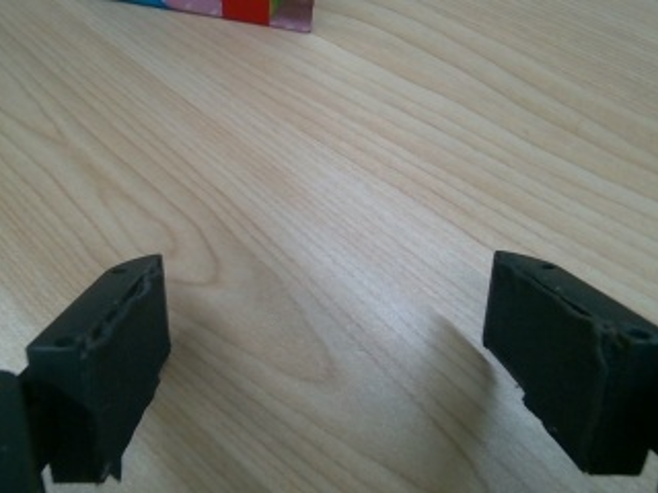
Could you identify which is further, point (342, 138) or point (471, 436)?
point (342, 138)

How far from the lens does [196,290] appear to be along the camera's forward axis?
109mm

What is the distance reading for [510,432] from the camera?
10.2 cm

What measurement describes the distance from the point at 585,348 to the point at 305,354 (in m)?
0.058

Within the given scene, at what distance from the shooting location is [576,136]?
15.4cm

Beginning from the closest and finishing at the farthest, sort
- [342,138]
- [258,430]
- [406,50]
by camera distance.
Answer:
[258,430] < [342,138] < [406,50]

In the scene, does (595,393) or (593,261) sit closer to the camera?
(595,393)

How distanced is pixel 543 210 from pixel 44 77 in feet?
0.538

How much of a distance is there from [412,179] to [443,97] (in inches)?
1.56

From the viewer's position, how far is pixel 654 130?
15.9 cm

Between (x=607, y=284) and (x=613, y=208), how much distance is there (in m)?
0.028

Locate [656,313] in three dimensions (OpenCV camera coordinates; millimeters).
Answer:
(84, 17, 123)

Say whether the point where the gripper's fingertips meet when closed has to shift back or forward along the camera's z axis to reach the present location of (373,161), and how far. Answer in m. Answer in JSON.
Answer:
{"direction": "forward", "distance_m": 0.026}

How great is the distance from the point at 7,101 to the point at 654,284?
0.198 m

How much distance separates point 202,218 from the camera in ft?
0.394

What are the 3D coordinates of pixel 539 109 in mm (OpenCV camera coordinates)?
(71, -47, 159)

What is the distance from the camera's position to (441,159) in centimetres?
14.2

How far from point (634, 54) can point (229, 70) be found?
0.153 metres

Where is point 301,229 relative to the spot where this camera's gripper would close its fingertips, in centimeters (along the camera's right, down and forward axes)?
(-0.6, -1.1, 1.0)

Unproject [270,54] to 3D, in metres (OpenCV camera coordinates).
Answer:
(-0.021, -0.069, 0.158)

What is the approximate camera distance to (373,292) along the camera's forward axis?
0.379ft

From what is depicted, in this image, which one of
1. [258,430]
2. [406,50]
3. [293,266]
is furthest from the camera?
[406,50]

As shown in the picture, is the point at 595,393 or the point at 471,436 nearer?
the point at 595,393

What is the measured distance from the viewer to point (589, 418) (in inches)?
2.61

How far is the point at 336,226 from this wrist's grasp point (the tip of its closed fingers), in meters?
0.017

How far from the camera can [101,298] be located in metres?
0.067

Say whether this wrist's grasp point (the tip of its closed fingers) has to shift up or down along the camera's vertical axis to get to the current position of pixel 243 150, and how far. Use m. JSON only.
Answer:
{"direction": "up", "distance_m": 0.035}
